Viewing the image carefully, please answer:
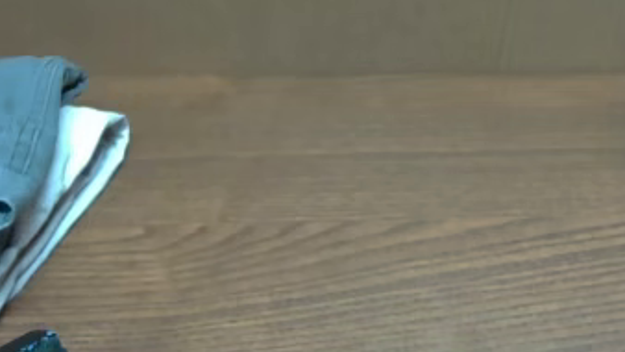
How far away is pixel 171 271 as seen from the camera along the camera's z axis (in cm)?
36.5

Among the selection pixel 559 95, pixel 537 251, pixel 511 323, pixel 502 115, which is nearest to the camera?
pixel 511 323

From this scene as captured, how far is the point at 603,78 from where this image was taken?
603 millimetres

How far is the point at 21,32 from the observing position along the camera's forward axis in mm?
579

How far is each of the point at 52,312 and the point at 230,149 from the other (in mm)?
192

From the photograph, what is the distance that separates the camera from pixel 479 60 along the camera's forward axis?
605mm

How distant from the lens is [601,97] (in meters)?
0.564

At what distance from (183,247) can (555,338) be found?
0.224 metres

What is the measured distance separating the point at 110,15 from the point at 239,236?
0.970 ft

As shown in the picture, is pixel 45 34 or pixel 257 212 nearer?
pixel 257 212

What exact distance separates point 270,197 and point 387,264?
0.341 ft

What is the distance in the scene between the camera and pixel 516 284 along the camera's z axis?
350 mm

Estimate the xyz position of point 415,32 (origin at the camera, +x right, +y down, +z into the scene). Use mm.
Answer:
(102, -142, 585)

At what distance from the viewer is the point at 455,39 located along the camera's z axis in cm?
59.2

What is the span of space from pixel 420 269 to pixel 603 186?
0.175 metres

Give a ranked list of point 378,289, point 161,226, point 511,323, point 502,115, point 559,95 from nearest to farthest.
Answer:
point 511,323 < point 378,289 < point 161,226 < point 502,115 < point 559,95

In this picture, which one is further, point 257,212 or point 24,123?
point 257,212

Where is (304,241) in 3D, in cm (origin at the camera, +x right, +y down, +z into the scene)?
(-0.5, 4.2, 38.7)

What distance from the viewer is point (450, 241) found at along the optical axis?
384 millimetres

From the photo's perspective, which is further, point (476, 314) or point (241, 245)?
point (241, 245)

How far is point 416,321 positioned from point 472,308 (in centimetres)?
3.4

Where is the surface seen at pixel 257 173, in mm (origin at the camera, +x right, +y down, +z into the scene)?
(-40, -2, 454)

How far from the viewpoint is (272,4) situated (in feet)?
1.858
